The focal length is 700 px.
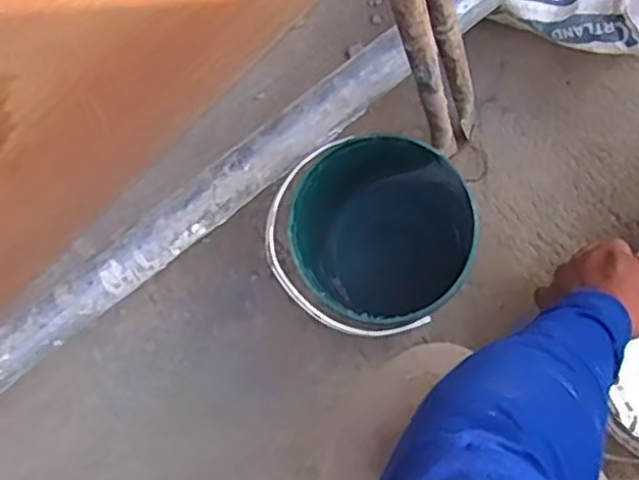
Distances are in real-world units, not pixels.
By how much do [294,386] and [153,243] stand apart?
27.5 cm

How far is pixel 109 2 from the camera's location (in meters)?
0.925

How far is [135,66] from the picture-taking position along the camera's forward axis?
91.3 cm

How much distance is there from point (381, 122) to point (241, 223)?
20.5cm

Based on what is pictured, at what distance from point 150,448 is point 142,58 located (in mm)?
461

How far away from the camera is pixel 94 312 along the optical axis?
670mm

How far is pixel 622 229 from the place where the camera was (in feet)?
2.601

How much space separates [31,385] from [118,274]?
0.929ft

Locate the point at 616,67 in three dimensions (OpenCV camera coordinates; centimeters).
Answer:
(37.2, -21.5, 81.4)

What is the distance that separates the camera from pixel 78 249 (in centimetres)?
88.3

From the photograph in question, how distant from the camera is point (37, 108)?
36.06 inches

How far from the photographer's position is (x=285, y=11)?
2.967ft

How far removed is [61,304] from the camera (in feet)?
2.174

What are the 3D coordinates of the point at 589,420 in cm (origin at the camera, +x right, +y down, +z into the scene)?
(15.2, 10.0, 38.8)

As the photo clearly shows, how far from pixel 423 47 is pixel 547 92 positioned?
1.401ft

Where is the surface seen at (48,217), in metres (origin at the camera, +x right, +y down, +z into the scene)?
(-0.317, -0.034, 0.915)

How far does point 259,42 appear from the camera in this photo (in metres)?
0.899
